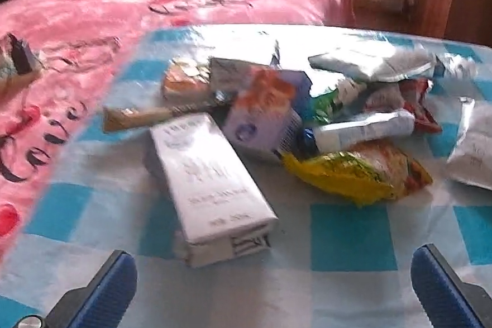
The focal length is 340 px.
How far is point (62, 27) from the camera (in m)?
0.822
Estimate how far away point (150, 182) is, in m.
0.255
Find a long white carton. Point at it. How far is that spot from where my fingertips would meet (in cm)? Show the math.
Where the fingertips would meet: pixel (272, 244), depth ≈ 13.1 cm
Long white carton: pixel (211, 188), depth ≈ 21.0 cm
Ahead = object depth - fingertip depth = 21.0 - 13.1 = 7.9 cm
Right of the fingertips ≈ -3.7 cm
Down from the fingertips ≈ -1.5 cm
Total distance = √(ahead² + right² + down²) = √(7.9² + (-3.7)² + (-1.5)²) = 8.9 cm
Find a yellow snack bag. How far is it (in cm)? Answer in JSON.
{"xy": [357, 171], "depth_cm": 22.8}
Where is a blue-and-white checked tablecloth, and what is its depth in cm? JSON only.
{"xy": [351, 238], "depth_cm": 22.1}
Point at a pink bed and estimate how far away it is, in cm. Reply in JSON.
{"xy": [100, 25], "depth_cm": 79.1}
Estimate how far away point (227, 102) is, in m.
0.310
